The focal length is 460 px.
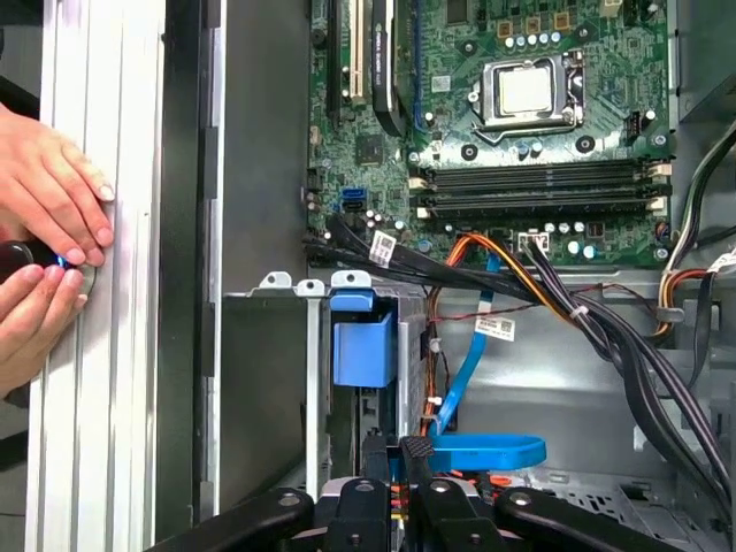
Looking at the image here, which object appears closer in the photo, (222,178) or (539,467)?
(222,178)

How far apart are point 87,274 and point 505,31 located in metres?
0.41

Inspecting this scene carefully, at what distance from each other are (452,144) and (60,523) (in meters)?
0.49

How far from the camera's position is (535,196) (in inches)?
11.88

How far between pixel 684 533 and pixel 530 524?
9.37 inches

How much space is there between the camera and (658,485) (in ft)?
0.98

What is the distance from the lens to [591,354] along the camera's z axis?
315 millimetres

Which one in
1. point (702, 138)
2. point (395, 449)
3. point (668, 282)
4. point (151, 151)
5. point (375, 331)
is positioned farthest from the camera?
point (151, 151)

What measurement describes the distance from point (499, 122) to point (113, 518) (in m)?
0.47

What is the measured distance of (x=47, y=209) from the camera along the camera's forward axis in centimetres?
39.4

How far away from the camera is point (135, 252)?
0.41m

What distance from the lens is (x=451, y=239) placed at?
0.32 meters

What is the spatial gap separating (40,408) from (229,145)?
1.261ft

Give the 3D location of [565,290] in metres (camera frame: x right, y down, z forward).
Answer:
(0.111, 0.004, 0.252)

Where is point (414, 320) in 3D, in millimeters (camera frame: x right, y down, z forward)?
(25, 19, 232)

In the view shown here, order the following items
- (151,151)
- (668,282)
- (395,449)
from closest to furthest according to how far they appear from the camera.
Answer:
(395,449), (668,282), (151,151)

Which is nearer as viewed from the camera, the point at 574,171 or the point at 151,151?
the point at 574,171

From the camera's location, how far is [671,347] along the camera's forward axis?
262 mm

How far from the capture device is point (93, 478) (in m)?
0.42

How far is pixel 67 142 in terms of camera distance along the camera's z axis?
0.43 metres

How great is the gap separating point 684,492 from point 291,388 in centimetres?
26.0

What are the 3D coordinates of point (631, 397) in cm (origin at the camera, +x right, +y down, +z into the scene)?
(12.2, 5.3, 20.7)

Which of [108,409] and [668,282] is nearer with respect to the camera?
[668,282]
